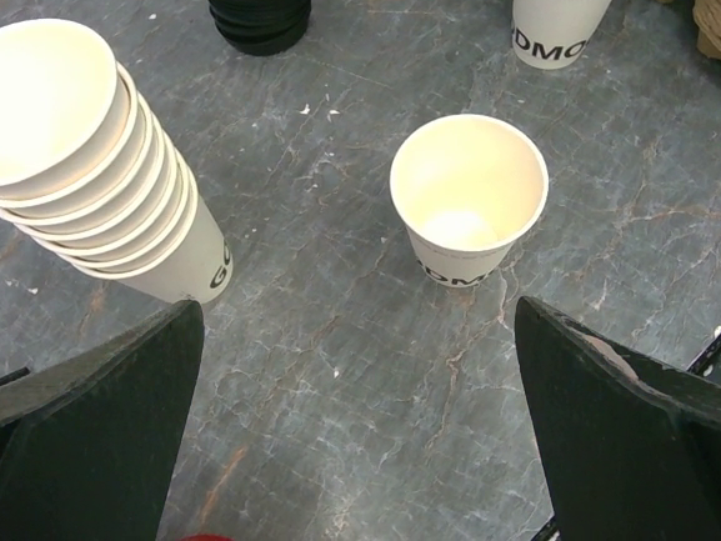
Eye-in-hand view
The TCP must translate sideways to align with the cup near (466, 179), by 7 centimetres right.
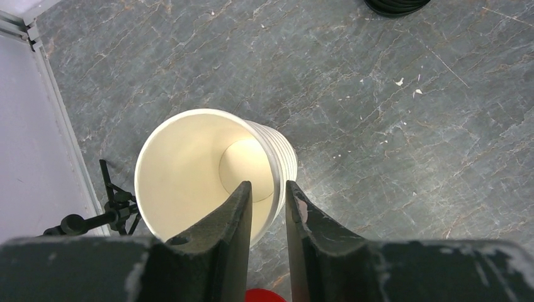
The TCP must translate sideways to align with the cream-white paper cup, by 5 centimetres left.
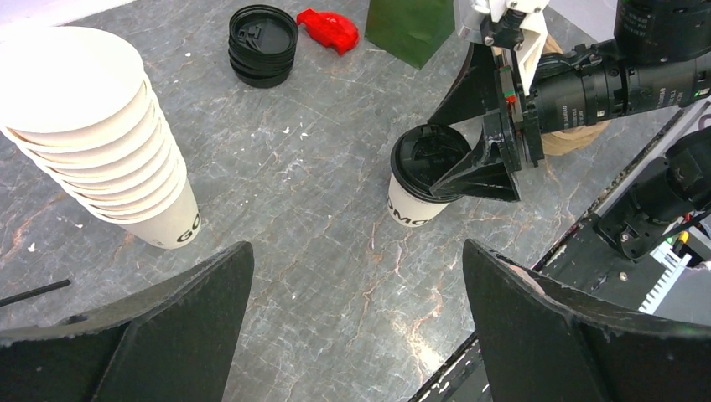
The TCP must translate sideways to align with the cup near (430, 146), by 7 centimetres right.
